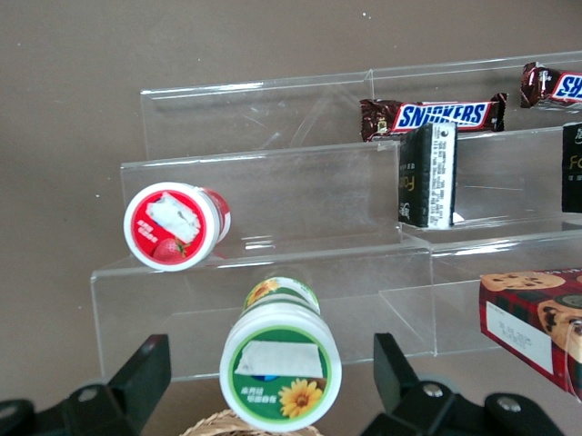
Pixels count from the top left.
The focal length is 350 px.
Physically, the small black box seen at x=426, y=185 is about 7.2 cm in length.
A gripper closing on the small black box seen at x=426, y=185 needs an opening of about 4.3 cm.
